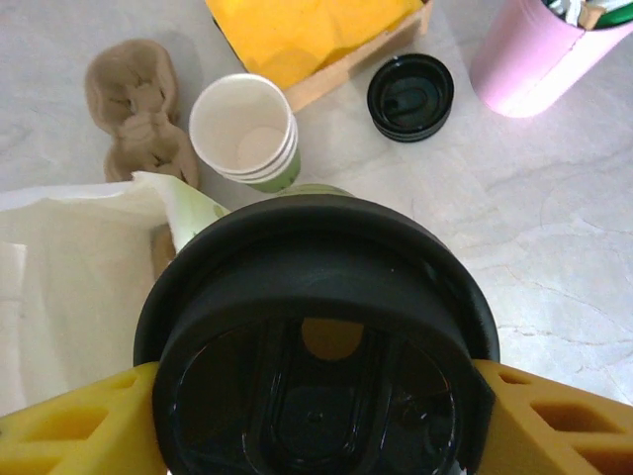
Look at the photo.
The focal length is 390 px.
Shifting my gaze from the takeout coffee to the brown cup carrier in this shot, do my eyes move right or left? left
If a spotlight crossed the photo starting at the left edge, would it light the pink tumbler before or after lighting the centre? after
To move the view from the loose black lid over to the pink tumbler, should the frame pan right or left? right
If the image were flipped left-to-right, on which side of the loose black lid would the brown cup carrier be, right or left? right
Leaving out the nearer of the pink tumbler and the brown cup carrier to the camera, is the brown cup carrier the one left? yes
